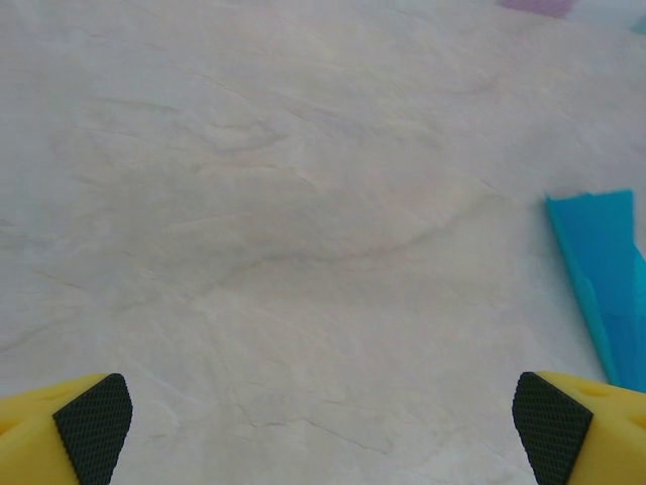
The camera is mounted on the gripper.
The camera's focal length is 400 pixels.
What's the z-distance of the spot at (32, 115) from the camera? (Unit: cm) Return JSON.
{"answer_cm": 33.3}
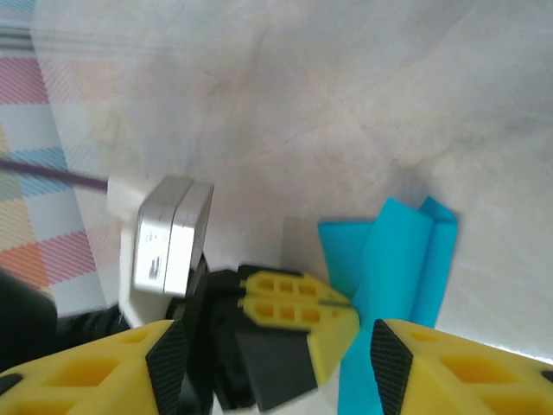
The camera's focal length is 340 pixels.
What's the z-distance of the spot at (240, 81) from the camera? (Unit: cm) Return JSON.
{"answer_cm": 21.5}
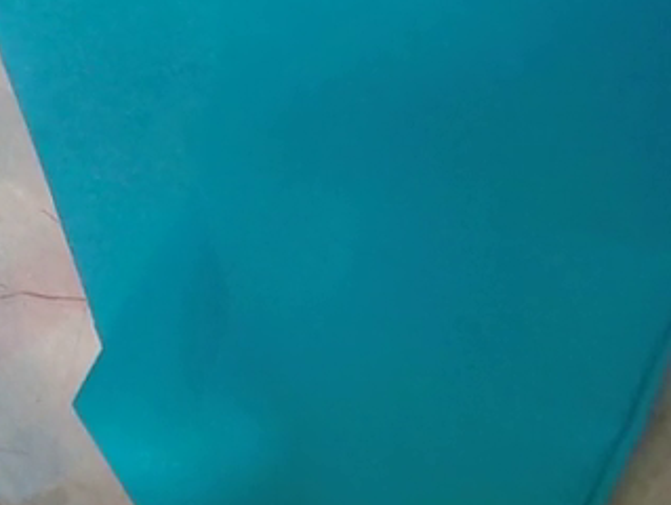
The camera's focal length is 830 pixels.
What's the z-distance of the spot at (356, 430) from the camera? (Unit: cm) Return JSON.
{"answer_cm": 7.4}
